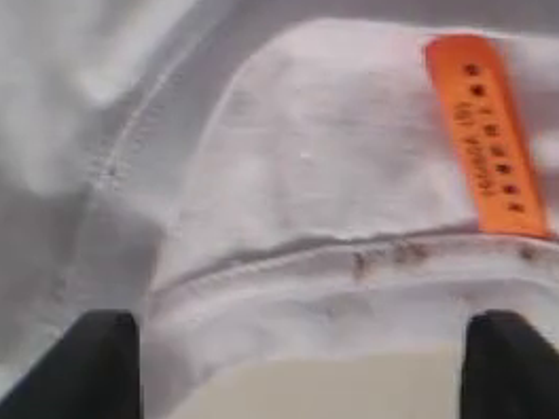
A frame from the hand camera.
Can I get the width of the orange tag in cm? Just the number. Answer: 1.4
How far does the camera sit from the orange tag in cm? Just the number. Answer: 21.5
